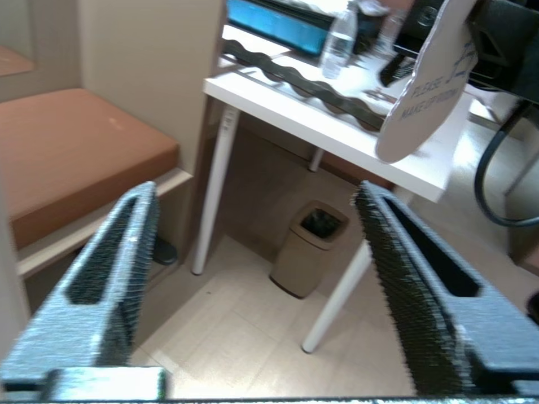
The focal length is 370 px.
I need the width of the small bin. I need it in centimeters. Use a full sentence.
Edge to edge, the small bin spans 16 cm.

how long is the small bin actually, not in the image
I need it in centimeters. Use a full sentence.
The longest visible dimension of the small bin is 35 cm.

Looking at this photo, what's the depth of the small bin, in centimeters? Use a full sentence.
The small bin has a depth from the camera of 122 cm.

